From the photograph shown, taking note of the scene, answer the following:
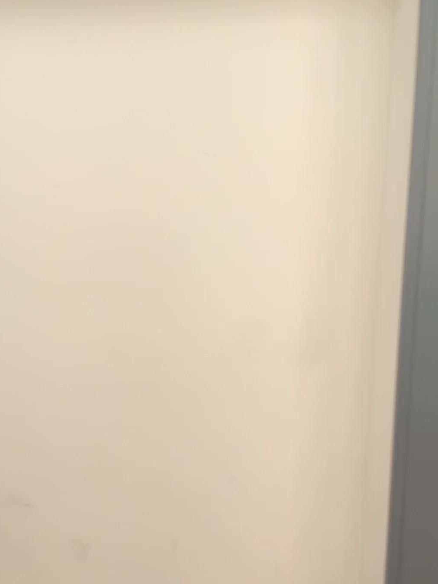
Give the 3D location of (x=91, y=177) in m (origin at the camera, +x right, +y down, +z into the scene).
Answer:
(-0.38, -0.34, 2.06)

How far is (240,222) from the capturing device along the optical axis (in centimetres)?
207

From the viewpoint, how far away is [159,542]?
2.28m

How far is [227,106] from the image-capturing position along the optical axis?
6.58 feet

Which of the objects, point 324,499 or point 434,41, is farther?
point 324,499

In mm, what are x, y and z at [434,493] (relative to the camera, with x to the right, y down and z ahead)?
(563, 528, 1782)

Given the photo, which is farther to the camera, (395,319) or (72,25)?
(72,25)

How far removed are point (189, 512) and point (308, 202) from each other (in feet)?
3.56

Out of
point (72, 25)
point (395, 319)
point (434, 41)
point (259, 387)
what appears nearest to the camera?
point (434, 41)

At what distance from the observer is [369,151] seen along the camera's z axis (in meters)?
1.99

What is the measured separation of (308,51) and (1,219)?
104cm

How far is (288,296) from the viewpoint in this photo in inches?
83.0

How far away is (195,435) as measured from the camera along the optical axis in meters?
2.20

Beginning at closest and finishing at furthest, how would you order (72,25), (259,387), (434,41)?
(434,41), (72,25), (259,387)

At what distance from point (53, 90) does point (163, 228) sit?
51 centimetres

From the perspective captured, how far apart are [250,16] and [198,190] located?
51 centimetres

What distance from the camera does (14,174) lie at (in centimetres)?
207

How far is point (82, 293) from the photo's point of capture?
213 cm

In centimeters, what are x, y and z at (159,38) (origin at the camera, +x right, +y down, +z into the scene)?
(-17, -72, 198)

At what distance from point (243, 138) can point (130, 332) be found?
686mm

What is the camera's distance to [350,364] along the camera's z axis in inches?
83.7

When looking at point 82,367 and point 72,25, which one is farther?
point 82,367

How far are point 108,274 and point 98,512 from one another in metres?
0.82
